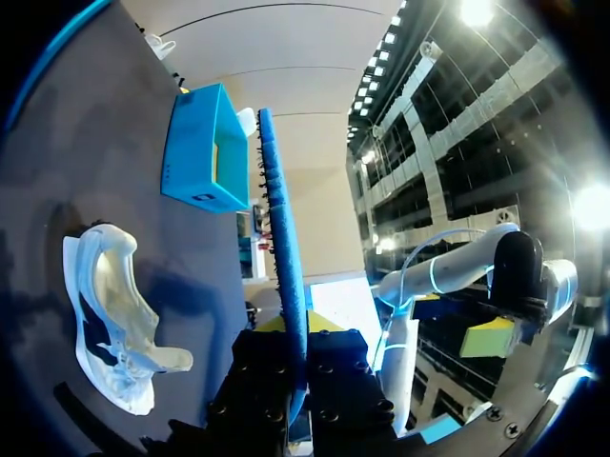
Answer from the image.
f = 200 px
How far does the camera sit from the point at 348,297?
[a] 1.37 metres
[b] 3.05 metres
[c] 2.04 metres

[c] 2.04 metres

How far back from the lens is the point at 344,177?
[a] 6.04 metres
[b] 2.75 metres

[b] 2.75 metres

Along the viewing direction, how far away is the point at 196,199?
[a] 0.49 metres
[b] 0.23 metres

[a] 0.49 metres

